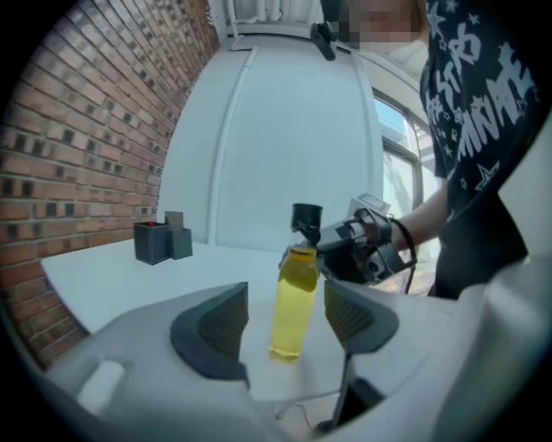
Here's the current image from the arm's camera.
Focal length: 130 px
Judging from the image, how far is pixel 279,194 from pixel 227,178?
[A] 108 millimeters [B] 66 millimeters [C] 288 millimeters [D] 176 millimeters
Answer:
[C] 288 millimeters
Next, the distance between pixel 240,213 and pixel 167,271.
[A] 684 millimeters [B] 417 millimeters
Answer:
[B] 417 millimeters
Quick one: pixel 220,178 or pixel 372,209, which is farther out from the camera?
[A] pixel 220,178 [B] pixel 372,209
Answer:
[A] pixel 220,178
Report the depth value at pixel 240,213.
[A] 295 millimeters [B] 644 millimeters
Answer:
[B] 644 millimeters
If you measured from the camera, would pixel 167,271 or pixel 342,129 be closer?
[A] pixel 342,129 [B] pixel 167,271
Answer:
[B] pixel 167,271
